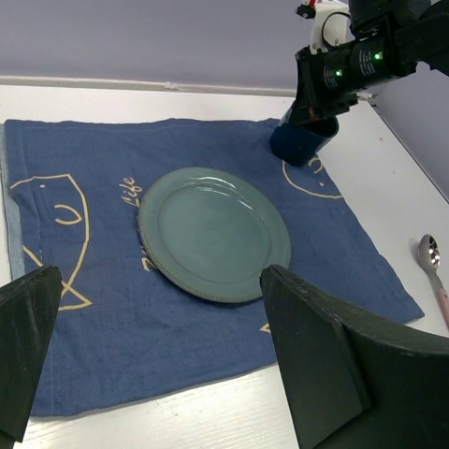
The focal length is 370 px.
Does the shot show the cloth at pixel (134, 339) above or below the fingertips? In the shot, the cloth at pixel (134, 339) is below the fingertips.
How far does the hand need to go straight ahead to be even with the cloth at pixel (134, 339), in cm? 7.8 centimeters ahead.
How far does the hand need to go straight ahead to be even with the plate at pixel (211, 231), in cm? 23.8 centimeters ahead.
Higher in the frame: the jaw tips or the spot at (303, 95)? The spot at (303, 95) is higher in the frame.
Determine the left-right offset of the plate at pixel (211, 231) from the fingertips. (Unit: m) Should be 0.057 meters to the right.
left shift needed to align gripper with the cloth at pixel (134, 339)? yes
